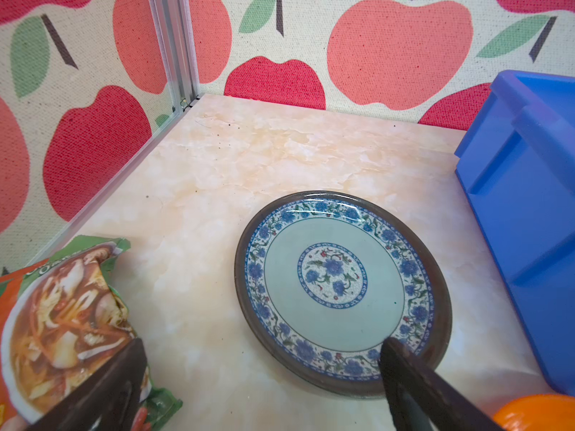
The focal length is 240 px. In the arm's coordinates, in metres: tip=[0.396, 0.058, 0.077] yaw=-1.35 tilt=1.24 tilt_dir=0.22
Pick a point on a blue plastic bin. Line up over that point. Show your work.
Blue plastic bin: pixel (536, 148)
Going straight down, the gripper lands at: (261, 388)
Error right in the picture ≈ 0.187 m
Error up in the picture ≈ 0.110 m
Picture right, in the arm's axes = (cos(yaw), sin(yaw)) = (cos(-1.35), sin(-1.35)) = (0.219, -0.976)
Picture up, in the arm's axes = (-sin(yaw), cos(yaw)) = (0.976, 0.219)
Move = error right × picture right + error up × picture up = 0.187 × (0.219, -0.976) + 0.110 × (0.976, 0.219) = (0.148, -0.158) m
Target = tip + move = (0.396, 0.058) + (0.148, -0.158) = (0.544, -0.100) m
Length of the move = √(0.148² + (-0.158)²) = 0.216 m
Lined up before the move (within 0.02 m)? 0.216 ≥ 0.02, so no
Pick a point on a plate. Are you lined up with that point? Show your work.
Plate: pixel (339, 279)
Going straight down, the gripper lands at: (261, 388)
Error right in the picture ≈ 0.061 m
Error up in the picture ≈ 0.064 m
Picture right, in the arm's axes = (cos(yaw), sin(yaw)) = (cos(-1.35), sin(-1.35)) = (0.219, -0.976)
Picture up, in the arm's axes = (-sin(yaw), cos(yaw)) = (0.976, 0.219)
Move = error right × picture right + error up × picture up = 0.061 × (0.219, -0.976) + 0.064 × (0.976, 0.219) = (0.076, -0.046) m
Target = tip + move = (0.396, 0.058) + (0.076, -0.046) = (0.472, 0.012) m
Length of the move = √(0.076² + (-0.046)²) = 0.089 m
Lined up (within 0.02 m)? 0.089 ≥ 0.02, so no
